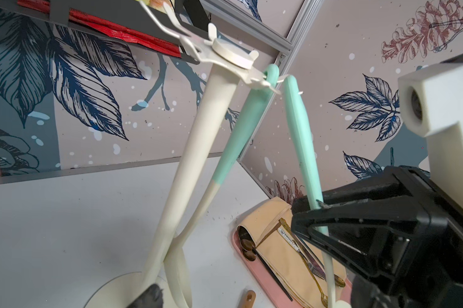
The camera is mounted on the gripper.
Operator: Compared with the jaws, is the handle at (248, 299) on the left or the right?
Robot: left
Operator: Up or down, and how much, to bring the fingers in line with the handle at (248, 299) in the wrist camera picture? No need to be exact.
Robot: down by 336 mm
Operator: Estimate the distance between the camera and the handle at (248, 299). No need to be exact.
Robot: 441 mm
